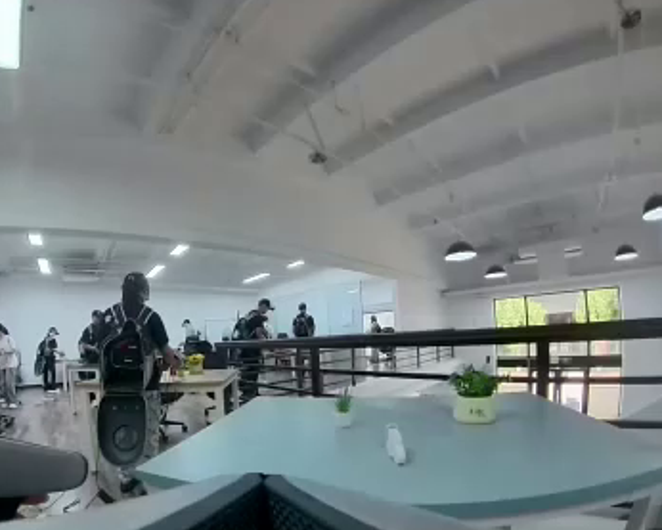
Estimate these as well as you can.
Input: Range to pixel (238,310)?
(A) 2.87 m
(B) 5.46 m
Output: (B) 5.46 m
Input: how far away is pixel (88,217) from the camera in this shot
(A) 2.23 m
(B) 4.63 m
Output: (A) 2.23 m
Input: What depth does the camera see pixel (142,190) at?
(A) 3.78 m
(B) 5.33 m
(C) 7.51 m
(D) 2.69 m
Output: (D) 2.69 m
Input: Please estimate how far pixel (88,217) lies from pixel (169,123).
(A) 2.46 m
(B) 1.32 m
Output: (B) 1.32 m
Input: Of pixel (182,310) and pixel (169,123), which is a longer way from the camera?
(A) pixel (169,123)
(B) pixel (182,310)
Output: (B) pixel (182,310)
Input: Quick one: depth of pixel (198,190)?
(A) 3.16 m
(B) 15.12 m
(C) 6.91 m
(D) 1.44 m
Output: (A) 3.16 m
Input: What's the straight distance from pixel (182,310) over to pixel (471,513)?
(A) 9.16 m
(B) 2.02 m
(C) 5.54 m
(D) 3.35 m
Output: (C) 5.54 m
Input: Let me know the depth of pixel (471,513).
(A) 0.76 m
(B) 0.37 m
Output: (B) 0.37 m
